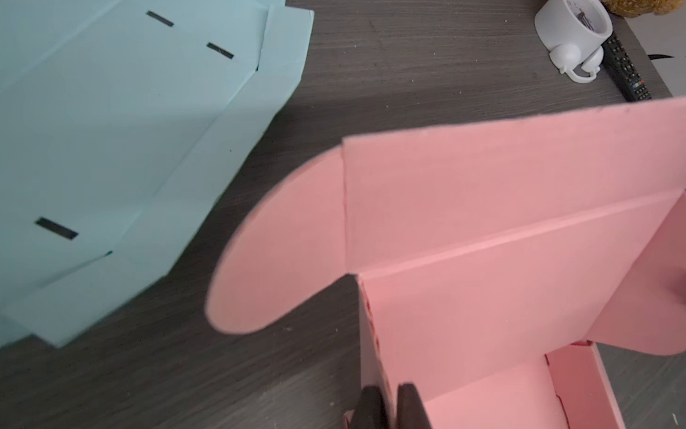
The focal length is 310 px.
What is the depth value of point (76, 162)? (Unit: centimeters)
The depth is 19.9 cm.
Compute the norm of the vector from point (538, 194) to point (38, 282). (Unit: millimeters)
Around 228 mm.
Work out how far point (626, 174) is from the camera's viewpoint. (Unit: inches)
3.6 in, roughly.
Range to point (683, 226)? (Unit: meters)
Somewhere near 0.113 m.
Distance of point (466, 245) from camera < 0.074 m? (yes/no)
No
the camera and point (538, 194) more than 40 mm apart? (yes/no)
Yes
